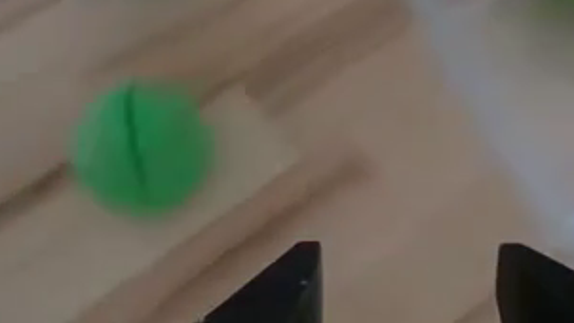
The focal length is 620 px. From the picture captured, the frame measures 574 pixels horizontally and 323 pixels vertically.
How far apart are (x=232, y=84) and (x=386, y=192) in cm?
8.1

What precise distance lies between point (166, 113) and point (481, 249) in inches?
5.69

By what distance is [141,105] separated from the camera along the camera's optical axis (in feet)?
0.692

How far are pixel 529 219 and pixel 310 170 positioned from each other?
0.326 feet

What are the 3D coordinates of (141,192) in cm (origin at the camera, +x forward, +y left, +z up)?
(22.5, 5.1, -1.1)

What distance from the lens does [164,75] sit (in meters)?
0.268

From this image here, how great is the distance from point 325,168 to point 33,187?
0.118m

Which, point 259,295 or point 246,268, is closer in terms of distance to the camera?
point 259,295

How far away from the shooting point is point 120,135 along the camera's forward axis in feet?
0.680

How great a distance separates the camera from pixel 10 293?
0.251 meters

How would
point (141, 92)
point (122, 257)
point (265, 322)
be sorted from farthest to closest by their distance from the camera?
1. point (122, 257)
2. point (141, 92)
3. point (265, 322)

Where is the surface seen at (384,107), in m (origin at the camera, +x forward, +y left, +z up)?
(0.270, -0.044, 0.024)

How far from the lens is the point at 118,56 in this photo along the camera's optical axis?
0.269 meters

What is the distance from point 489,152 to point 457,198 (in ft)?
0.085

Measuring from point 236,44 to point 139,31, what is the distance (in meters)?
0.041

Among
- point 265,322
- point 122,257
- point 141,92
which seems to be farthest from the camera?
point 122,257

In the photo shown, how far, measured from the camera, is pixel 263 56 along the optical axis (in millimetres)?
272

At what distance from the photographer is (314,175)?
0.866 ft

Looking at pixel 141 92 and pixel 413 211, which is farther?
pixel 413 211

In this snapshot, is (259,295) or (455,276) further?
(455,276)

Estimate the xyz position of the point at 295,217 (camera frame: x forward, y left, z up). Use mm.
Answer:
(261, -4, -24)

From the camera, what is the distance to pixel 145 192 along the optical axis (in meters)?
0.225

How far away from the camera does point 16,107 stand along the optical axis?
26.3 centimetres
